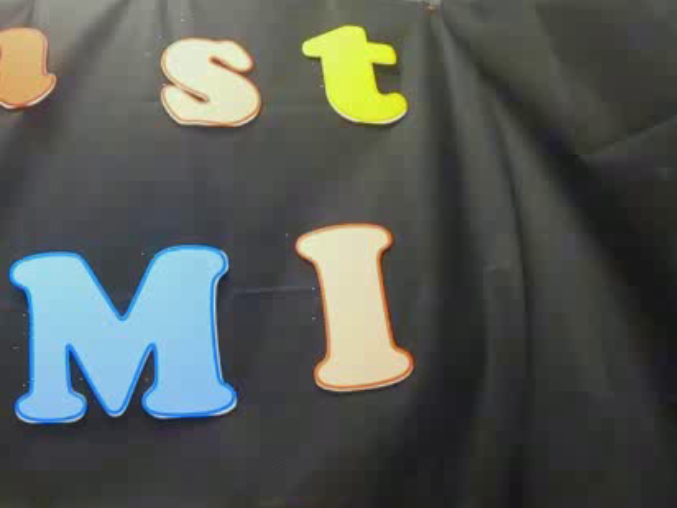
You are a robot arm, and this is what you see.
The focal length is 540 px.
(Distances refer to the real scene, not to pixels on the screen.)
- Length of the straight line joining point (50,56) and point (337,336)? Round it.
- I'd say 73 cm.
- Can you tell how far point (525,281) is from the camera? Round it.
- 83 cm.
- I want to know how far point (15,341) is from the camera. Round it.
- The depth is 64 cm.
- depth from camera for point (137,56)
Round it.
- 85 cm.
- From where this photo was taken, how far away is point (337,336)? Round it.
- Looks like 78 cm.
- Between point (137,56) and point (525,281), what's the distance? Round it.
- Looks like 77 cm.
